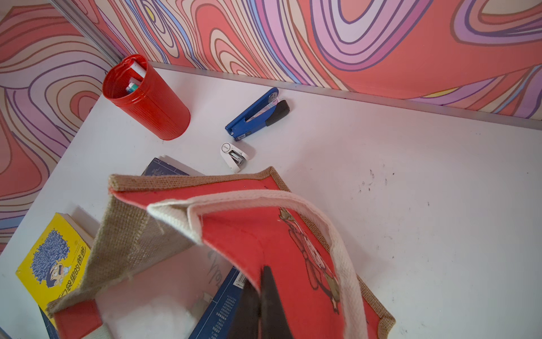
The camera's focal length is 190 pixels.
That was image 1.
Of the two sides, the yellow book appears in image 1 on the left.
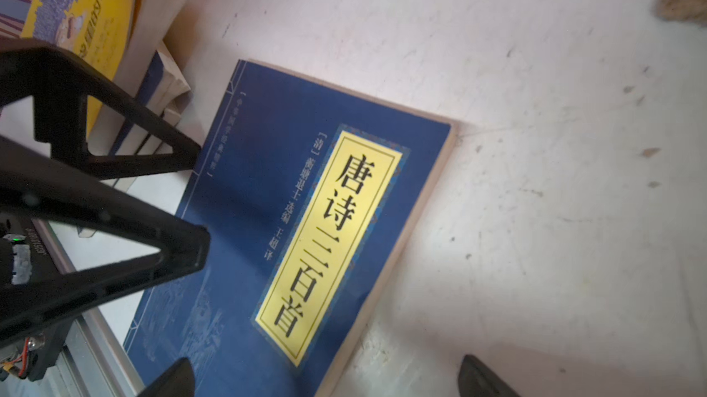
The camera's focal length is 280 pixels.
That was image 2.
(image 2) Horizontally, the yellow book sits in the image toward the left.
